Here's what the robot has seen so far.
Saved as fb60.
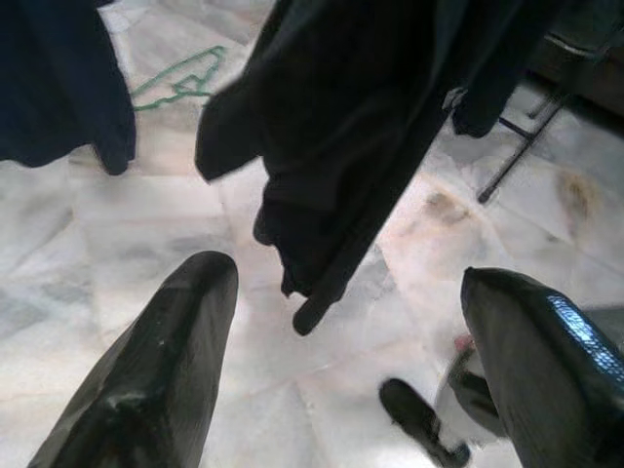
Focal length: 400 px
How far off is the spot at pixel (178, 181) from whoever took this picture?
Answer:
Estimated at 92.1 centimeters.
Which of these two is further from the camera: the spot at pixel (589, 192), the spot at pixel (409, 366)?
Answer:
The spot at pixel (589, 192) is further.
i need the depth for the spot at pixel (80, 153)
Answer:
91.8 centimeters, roughly.
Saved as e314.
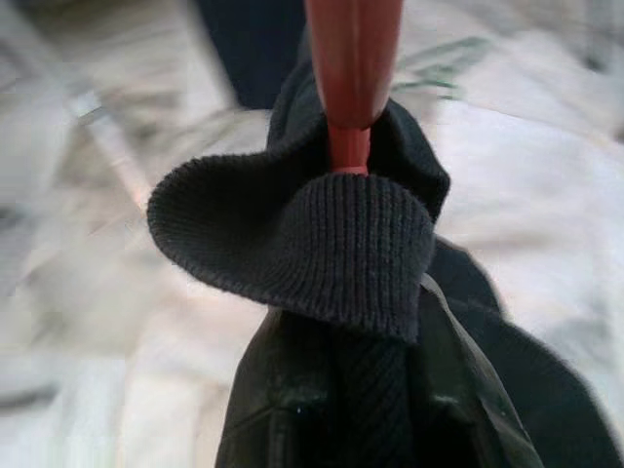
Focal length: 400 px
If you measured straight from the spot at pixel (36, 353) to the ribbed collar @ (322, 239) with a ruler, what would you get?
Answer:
roughly 96.0 centimeters
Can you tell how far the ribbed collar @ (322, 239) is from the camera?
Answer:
Roughly 6.2 centimeters.
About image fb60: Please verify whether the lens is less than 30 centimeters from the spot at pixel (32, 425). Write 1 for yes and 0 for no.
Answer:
0
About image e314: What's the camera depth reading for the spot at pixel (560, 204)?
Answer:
85.0 centimeters or so.
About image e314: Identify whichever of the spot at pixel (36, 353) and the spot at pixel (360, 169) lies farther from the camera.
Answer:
It's the spot at pixel (36, 353).
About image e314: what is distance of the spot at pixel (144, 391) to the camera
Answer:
Somewhere near 74.0 centimeters.
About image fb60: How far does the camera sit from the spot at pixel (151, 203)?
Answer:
I'd say 88.4 centimeters.
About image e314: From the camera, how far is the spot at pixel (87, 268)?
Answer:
Around 86.2 centimeters.
